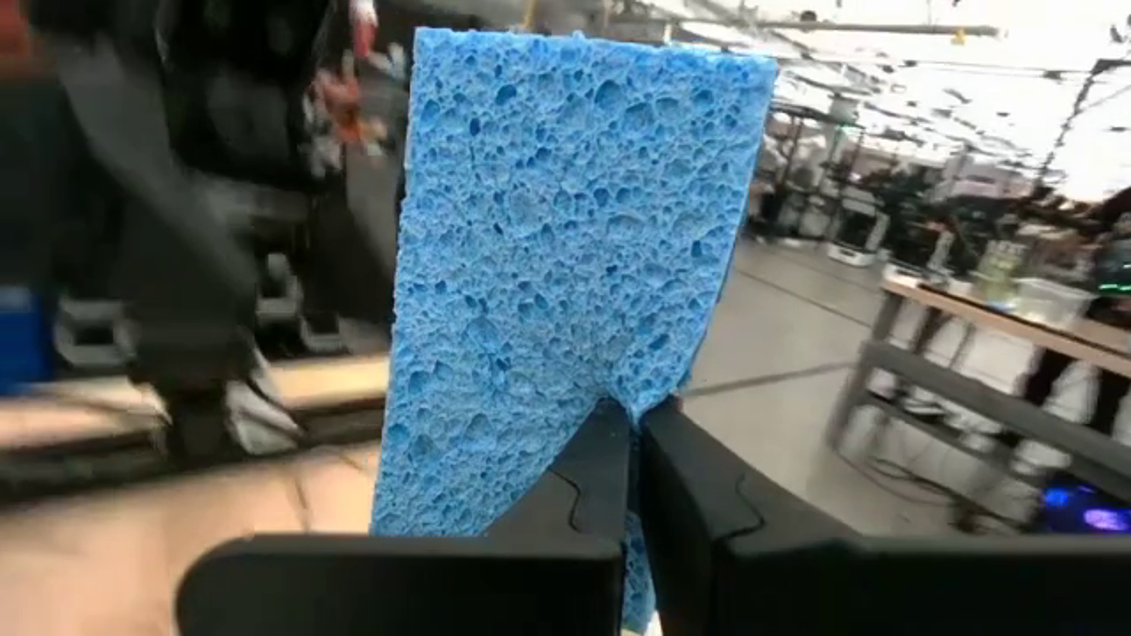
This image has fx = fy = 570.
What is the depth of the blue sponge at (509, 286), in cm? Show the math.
Physical span ≈ 6.1 cm
Opposite edges: (396, 276), (716, 305)
Span in the image = √((716 - 396)² + (305 - 276)²) = 321 px
Depth = focal length × physical span / span in the image = 570 × 6.1 / 321 = 10.8 cm
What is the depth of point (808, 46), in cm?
549.1
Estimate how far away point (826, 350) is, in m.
3.963
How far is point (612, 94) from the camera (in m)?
0.099
